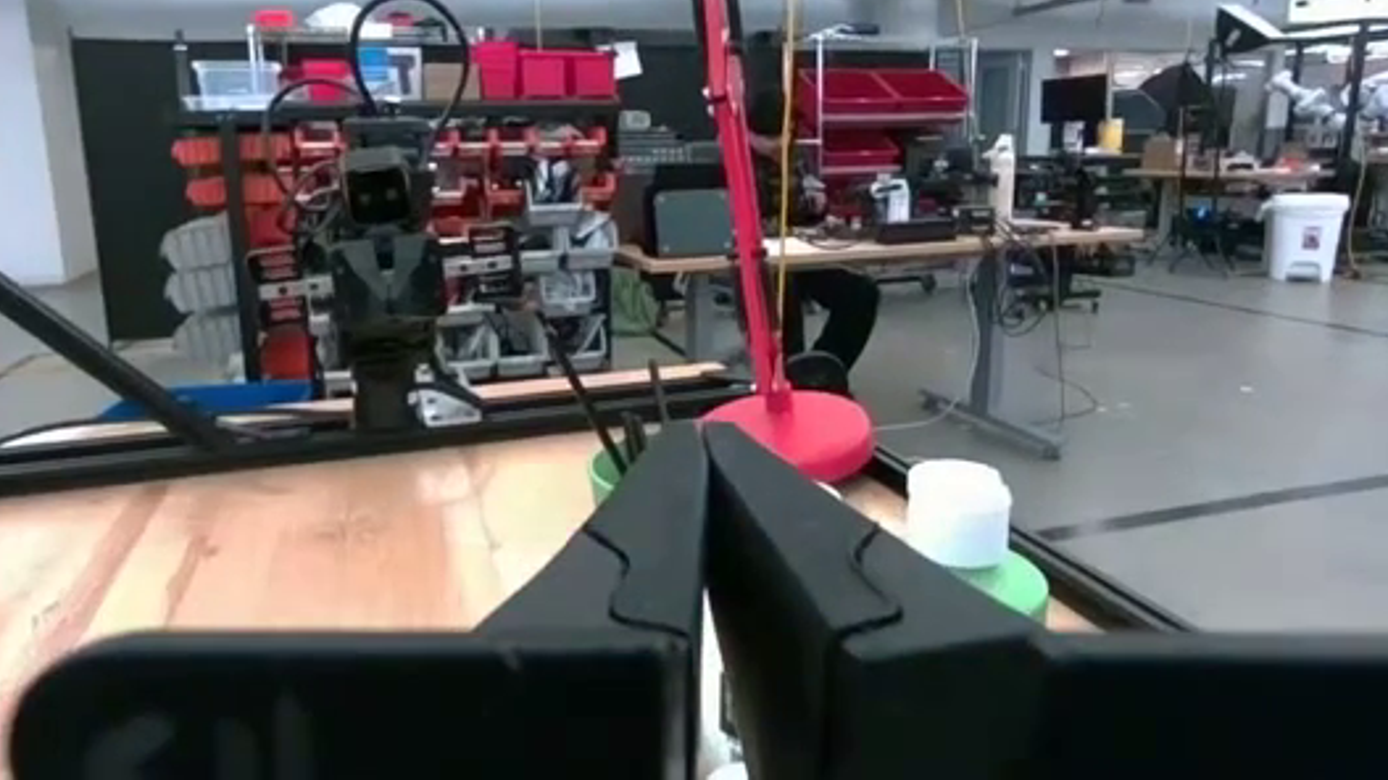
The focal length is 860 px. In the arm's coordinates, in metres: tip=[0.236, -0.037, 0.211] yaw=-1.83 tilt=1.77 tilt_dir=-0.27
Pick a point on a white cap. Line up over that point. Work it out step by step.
White cap: pixel (957, 488)
Going straight down, the gripper lands: below the picture
Offset right in the picture ≈ 0.082 m
Offset up in the picture ≈ 0.118 m
Picture right, in the arm's axes = (cos(yaw), sin(yaw)) = (cos(-1.83), sin(-1.83)) = (-0.256, -0.967)
Picture up, in the arm's axes = (-sin(yaw), cos(yaw)) = (0.967, -0.256)
Move = offset right · picture right + offset up · picture up = 0.082 · (-0.256, -0.967) + 0.118 · (0.967, -0.256) = (0.093, -0.110) m
Target = tip + move = (0.236, -0.037) + (0.093, -0.110) = (0.329, -0.147) m
Distance to move = √(0.093² + (-0.110)²) = 0.144 m
Lined up to begin with (within 0.02 m)? 0.144 ≥ 0.02, so no
